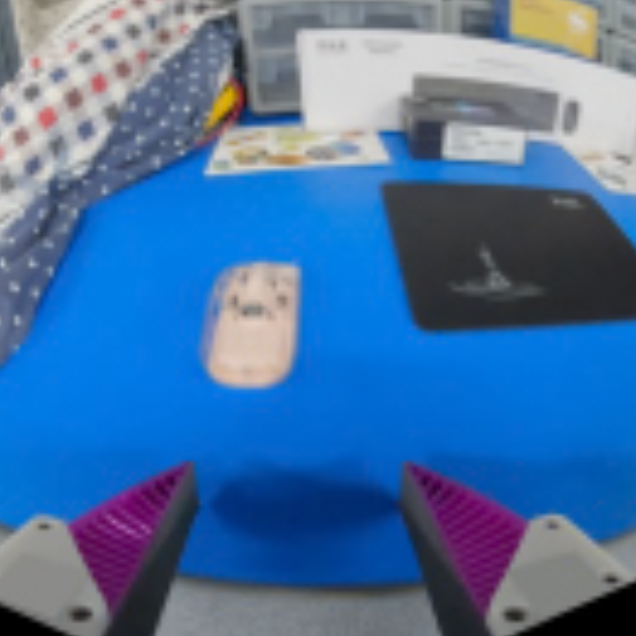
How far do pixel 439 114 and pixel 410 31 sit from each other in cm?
16.0

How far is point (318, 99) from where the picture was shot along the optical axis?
0.498 metres

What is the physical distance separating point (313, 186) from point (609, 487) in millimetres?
377

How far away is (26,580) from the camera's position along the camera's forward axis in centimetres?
6.4

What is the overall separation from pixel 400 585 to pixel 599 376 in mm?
188

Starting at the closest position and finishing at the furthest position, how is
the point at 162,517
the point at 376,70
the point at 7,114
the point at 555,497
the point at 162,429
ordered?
the point at 162,517 < the point at 555,497 < the point at 162,429 < the point at 7,114 < the point at 376,70

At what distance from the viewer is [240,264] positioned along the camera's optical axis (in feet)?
1.103

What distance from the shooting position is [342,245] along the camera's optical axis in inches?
13.77

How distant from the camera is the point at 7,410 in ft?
0.765

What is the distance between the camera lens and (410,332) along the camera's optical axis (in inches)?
10.88

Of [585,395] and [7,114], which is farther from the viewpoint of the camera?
[7,114]

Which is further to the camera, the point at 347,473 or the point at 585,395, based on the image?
the point at 585,395

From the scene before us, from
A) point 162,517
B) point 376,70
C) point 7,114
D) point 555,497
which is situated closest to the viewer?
point 162,517

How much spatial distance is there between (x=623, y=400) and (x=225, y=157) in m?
0.486

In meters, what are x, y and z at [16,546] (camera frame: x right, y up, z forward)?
(-0.076, -0.060, 0.075)

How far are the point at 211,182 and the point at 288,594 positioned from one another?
41.1 cm

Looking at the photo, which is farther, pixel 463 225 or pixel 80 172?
pixel 80 172

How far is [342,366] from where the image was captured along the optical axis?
10.17 inches

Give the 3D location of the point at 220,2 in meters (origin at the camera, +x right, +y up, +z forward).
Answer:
(-0.141, 0.482, 0.504)

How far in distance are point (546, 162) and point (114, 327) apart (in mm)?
531

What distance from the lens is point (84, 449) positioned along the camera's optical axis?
8.52 inches

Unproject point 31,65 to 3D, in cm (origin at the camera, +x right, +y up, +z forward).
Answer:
(-40.6, 36.2, 42.0)

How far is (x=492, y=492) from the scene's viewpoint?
0.193 meters
